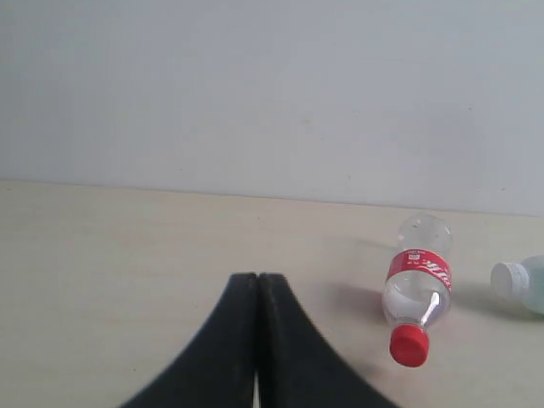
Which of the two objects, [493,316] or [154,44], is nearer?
[493,316]

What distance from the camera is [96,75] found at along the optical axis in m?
0.61

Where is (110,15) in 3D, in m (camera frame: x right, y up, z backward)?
(-0.202, 0.235, -0.579)

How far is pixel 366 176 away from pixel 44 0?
1.620ft

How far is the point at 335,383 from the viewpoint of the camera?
0.240ft

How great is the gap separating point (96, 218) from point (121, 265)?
0.378 feet

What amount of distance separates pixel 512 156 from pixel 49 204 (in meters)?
0.67

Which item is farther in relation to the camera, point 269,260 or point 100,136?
point 100,136

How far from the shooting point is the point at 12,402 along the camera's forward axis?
0.35 meters

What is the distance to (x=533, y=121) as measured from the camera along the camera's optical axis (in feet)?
2.31

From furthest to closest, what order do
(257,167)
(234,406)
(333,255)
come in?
(257,167), (333,255), (234,406)

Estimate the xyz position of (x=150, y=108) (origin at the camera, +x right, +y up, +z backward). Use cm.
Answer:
(-16.6, 13.1, -64.0)

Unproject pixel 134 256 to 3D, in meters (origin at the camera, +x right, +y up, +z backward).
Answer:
(-0.155, -0.059, -0.533)

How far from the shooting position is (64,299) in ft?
1.49

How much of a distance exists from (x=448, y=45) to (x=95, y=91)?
1.557 feet

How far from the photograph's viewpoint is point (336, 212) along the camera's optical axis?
0.71 meters

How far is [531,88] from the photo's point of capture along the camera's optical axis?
2.219 ft

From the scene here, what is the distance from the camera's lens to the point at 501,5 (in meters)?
0.62

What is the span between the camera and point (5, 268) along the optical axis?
1.590ft

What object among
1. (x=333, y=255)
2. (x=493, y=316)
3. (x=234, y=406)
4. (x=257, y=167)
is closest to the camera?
(x=234, y=406)

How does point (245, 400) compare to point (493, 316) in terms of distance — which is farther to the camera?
point (493, 316)

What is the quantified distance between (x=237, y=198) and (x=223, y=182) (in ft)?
0.10
